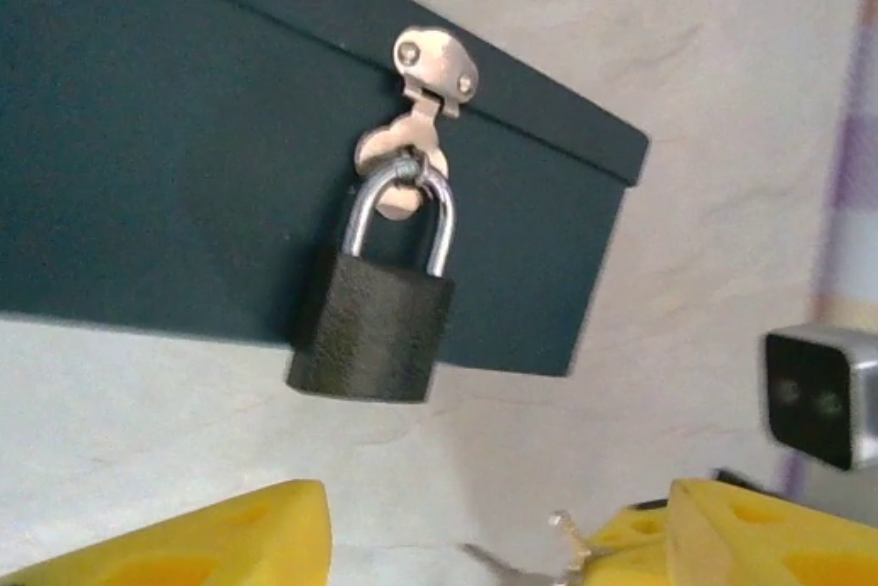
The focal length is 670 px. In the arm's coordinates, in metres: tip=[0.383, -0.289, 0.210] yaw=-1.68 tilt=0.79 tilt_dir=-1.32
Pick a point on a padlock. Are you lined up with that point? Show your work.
Padlock: pixel (372, 326)
Spot straight below the gripper: (312, 403)
Offset right in the image ≈ 0.013 m
Offset up in the image ≈ 0.013 m
Image right, in the arm's axes = (cos(yaw), sin(yaw)) = (cos(-1.68), sin(-1.68)) = (-0.109, -0.994)
Image up, in the arm's axes = (-sin(yaw), cos(yaw)) = (0.994, -0.109)
Move = offset right * image right + offset up * image up = 0.013 * (-0.109, -0.994) + 0.013 * (0.994, -0.109) = (0.012, -0.014) m
Goal = tip + move = (0.383, -0.289) + (0.012, -0.014) = (0.395, -0.303) m
Length of the move = sqrt(0.012^2 + (-0.014)^2) = 0.018 m
Lined up (within 0.02 m)? 0.018 < 0.02, so yes
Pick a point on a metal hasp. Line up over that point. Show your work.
Metal hasp: pixel (440, 73)
Spot straight below the gripper: (312, 403)
Offset right in the image ≈ 0.034 m
Offset up in the image ≈ 0.063 m
Image right, in the arm's axes = (cos(yaw), sin(yaw)) = (cos(-1.68), sin(-1.68)) = (-0.109, -0.994)
Image up, in the arm's axes = (-sin(yaw), cos(yaw)) = (0.994, -0.109)
Move = offset right * image right + offset up * image up = 0.034 * (-0.109, -0.994) + 0.063 * (0.994, -0.109) = (0.059, -0.041) m
Goal = tip + move = (0.383, -0.289) + (0.059, -0.041) = (0.442, -0.330) m
Length of the move = sqrt(0.059^2 + (-0.041)^2) = 0.072 m
Lined up before the move (within 0.02 m)? 0.072 >= 0.02, so no
